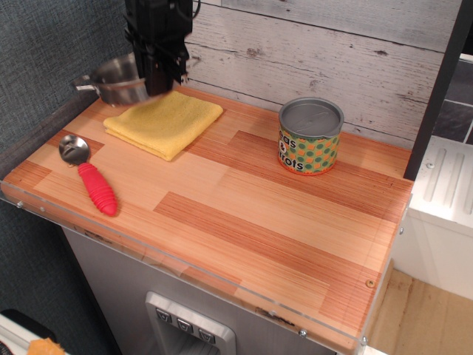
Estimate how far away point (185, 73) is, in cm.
41.8
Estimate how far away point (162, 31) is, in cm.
41.5
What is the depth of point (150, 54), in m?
0.441
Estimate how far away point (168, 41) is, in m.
0.420
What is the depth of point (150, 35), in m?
0.412
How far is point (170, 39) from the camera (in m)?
0.423
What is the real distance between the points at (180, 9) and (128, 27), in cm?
7.4
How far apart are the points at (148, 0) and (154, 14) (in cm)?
1.5
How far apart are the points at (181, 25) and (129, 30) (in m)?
0.067
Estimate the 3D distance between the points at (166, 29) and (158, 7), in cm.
2.5
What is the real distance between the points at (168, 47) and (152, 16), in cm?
3.0
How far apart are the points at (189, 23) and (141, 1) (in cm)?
5.1
